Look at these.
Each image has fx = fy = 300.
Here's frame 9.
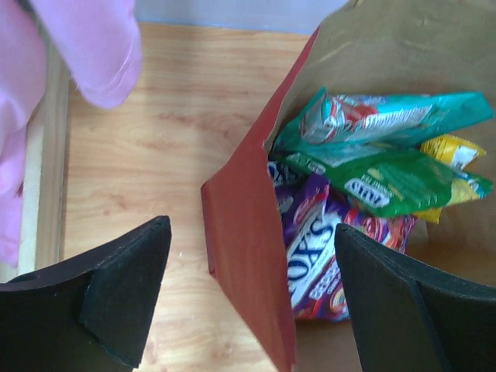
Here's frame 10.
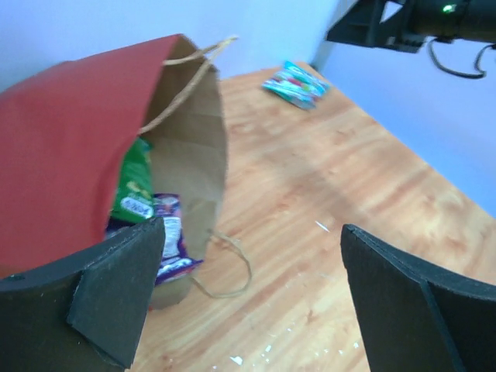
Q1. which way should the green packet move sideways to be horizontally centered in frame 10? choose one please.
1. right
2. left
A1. 1

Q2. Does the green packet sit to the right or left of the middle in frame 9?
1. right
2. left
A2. 1

